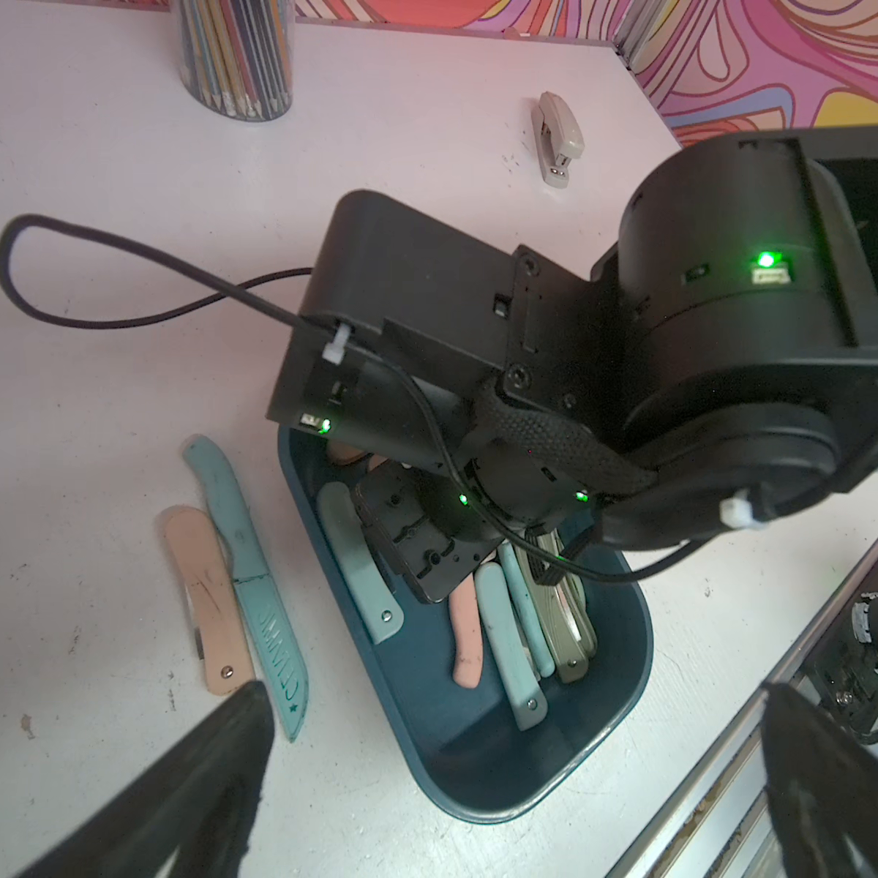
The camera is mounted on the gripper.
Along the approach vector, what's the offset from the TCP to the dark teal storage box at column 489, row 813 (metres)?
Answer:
Roughly 0.061 metres.
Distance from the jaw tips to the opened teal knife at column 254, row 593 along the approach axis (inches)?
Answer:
The opened teal knife at column 254, row 593: 5.6 inches.
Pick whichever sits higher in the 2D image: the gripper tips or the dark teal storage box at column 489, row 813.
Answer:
The gripper tips are higher in the 2D image.
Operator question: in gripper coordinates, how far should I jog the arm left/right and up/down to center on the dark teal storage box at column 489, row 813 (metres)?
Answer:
The gripper should go 0.009 metres to the left and 0.153 metres down.
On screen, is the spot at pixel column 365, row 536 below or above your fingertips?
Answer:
The spot at pixel column 365, row 536 appears above the fingertips in the picture.
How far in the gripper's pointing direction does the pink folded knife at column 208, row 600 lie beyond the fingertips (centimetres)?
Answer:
About 13.4 centimetres.
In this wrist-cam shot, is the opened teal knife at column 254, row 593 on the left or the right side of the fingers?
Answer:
I'd say left.
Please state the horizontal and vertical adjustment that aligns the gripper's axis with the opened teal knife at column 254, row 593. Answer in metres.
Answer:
The in-plane displacement from the gripper axis to the opened teal knife at column 254, row 593 amounts to 0.140 metres to the left and 0.109 metres down.
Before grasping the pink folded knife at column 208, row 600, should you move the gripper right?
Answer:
No
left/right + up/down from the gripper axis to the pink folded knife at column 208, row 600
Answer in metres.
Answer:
To line the gripper up with the pink folded knife at column 208, row 600 in its own frame, it should move 0.161 metres to the left and 0.106 metres down.
